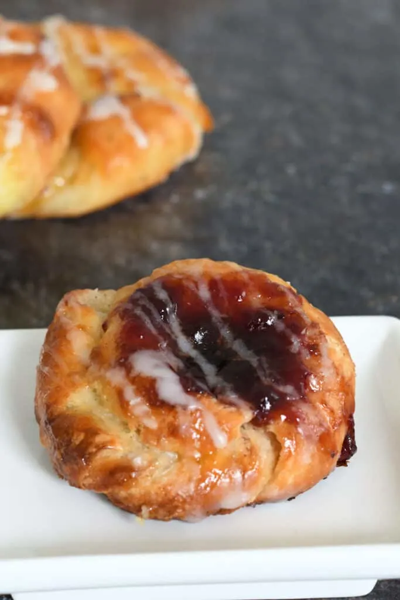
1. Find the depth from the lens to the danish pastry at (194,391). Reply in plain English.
The danish pastry at (194,391) sits about 0.321 m away.
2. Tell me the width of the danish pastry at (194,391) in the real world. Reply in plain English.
I'd say 0.090 m.
